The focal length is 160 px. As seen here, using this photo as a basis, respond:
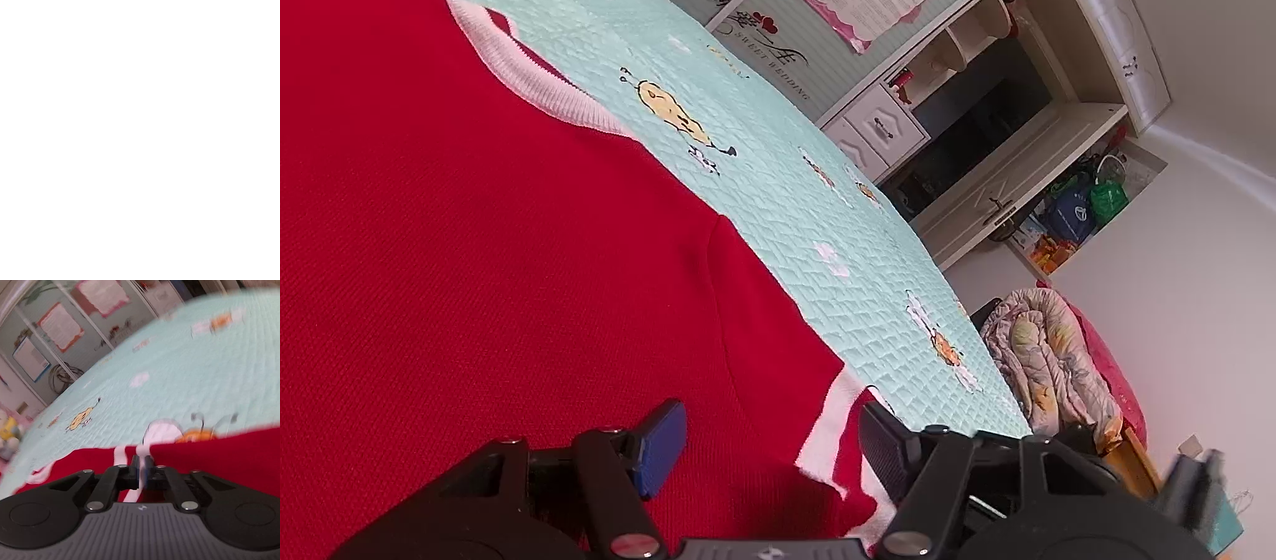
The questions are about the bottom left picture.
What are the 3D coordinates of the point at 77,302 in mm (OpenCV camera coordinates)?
(-781, -1461, 1491)

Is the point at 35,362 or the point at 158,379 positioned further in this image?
the point at 35,362

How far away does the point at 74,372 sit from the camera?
2.049m

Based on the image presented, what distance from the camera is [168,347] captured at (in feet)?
1.214

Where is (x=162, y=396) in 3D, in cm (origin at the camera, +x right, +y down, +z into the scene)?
(3.3, -3.5, 23.3)

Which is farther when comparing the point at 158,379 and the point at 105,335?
the point at 105,335

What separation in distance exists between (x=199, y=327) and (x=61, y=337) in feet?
6.639

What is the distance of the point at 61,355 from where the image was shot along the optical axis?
1883mm

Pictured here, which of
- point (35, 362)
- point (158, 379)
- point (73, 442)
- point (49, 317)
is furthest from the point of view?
point (35, 362)

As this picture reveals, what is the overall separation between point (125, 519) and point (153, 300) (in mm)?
2125

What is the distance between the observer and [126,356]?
0.591 meters

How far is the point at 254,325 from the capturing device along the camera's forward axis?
199mm

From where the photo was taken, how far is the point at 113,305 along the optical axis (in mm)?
1573

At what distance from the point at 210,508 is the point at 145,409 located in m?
0.195

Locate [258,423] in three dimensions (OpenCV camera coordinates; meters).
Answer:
(0.100, 0.003, 0.109)

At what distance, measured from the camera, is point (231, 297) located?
1.316ft

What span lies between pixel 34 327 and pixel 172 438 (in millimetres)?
2425

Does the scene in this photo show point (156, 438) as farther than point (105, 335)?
No

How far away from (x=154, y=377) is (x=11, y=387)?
2420 mm

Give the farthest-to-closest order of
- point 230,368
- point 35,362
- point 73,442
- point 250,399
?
point 35,362, point 73,442, point 230,368, point 250,399

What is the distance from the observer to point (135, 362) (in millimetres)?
446

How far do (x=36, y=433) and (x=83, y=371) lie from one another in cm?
137.9

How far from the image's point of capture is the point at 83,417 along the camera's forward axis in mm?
412
